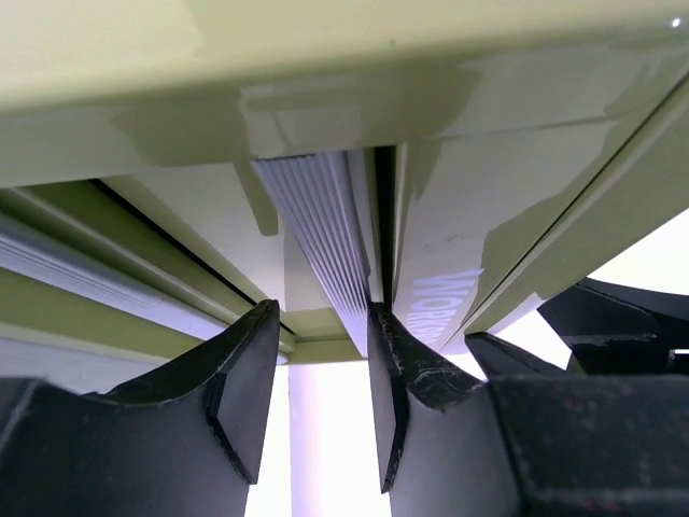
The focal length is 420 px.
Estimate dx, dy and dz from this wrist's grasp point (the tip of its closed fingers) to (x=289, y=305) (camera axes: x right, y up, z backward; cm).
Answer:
(-1.6, -0.3, -4.4)

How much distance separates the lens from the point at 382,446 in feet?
0.29

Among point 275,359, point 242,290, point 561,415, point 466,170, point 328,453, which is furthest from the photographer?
point 328,453

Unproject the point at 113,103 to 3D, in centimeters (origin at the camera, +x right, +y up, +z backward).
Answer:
(-2.2, 1.6, -4.1)

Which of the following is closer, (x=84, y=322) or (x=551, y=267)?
(x=551, y=267)

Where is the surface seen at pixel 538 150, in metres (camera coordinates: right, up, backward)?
(0.026, 0.015, -0.054)

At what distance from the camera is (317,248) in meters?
0.09

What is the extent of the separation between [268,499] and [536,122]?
1.687 ft

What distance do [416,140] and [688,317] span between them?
219 mm

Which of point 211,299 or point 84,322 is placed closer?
point 211,299

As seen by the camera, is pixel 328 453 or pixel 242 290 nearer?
pixel 242 290

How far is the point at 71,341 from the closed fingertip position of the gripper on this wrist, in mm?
106

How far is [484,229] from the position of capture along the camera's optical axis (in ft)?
0.26

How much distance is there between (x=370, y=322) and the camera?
0.12 m

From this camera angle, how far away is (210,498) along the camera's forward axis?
77mm

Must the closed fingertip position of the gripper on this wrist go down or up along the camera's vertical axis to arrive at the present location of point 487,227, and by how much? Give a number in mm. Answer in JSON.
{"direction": "up", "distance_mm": 23}

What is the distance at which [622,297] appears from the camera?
0.21 meters

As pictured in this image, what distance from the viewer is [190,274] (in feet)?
0.43

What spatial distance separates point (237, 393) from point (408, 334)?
0.147ft

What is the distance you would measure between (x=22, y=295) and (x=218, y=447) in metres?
0.11

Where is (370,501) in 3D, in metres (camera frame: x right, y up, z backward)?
(0.049, -0.337, -0.593)

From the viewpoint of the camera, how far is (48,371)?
17.8 cm

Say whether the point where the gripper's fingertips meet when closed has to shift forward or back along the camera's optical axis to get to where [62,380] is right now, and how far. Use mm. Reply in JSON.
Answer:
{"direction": "forward", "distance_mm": 37}

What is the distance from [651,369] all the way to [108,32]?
270 mm

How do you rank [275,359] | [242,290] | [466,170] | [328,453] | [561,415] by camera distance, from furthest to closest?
[328,453], [242,290], [275,359], [466,170], [561,415]

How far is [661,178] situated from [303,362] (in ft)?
0.83

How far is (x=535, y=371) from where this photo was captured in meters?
0.18
